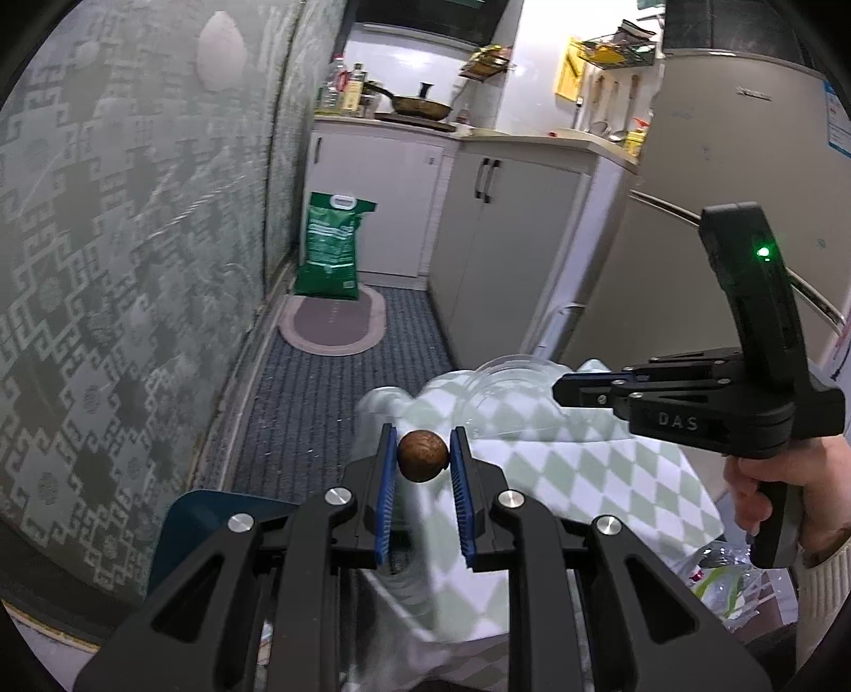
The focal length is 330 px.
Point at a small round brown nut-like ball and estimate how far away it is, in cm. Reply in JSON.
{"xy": [422, 456], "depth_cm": 11.3}
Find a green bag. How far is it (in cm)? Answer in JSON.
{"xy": [330, 245], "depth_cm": 119.2}
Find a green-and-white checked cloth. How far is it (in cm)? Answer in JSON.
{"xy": [585, 469], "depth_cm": 23.9}
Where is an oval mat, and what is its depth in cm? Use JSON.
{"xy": [333, 324], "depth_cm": 112.3}
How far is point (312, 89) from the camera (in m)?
0.97
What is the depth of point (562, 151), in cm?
50.2
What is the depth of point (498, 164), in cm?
77.4
